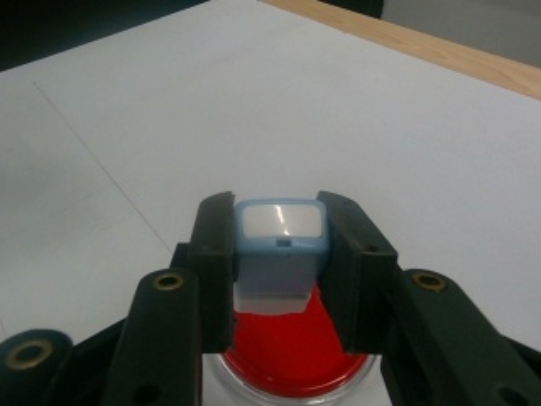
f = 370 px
Which is nearer in depth, the pale blue-rimmed stamp block at 279,242 or the surface at 164,230? Tell me briefly.
The pale blue-rimmed stamp block at 279,242 is in front.
How far away from the viewer does the surface at 467,53 sit? Roughly is fine. Tell me briefly.
I'd estimate 404 millimetres.
which of the surface at 142,151 and the surface at 352,242 does the camera see from farther away
Tell me briefly.
That would be the surface at 142,151.
How far from the camera would you say the surface at 342,54 is? Roughly is fine. Tell me briefly.
About 370 millimetres.
